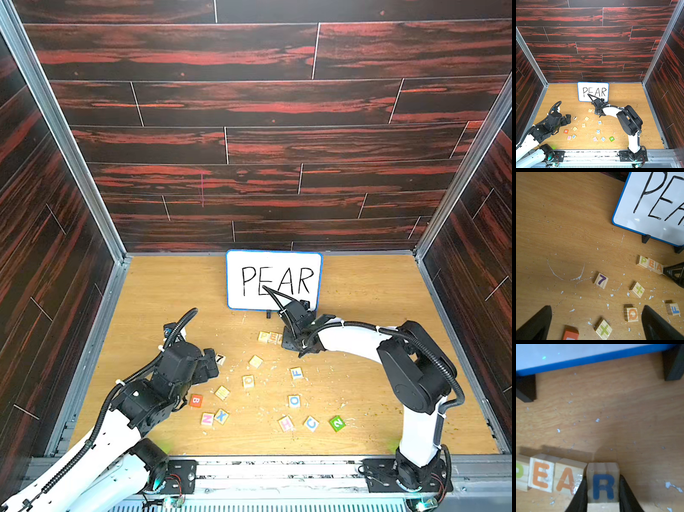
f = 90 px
Q1. Compute the up-down displacement of the red block at column 570, row 334 from the gripper's pointing axis in the gripper's own frame.
a: up by 13 cm b: down by 13 cm
A1. b

Q2. How much left-right adjustment before the fingers are lined up with the red block at column 570, row 334?
a: left by 5 cm b: right by 5 cm
A2. a

Q3. How much approach distance remains between the fingertips and the red block at column 570, row 334?
a: 2 cm b: 4 cm
A3. b

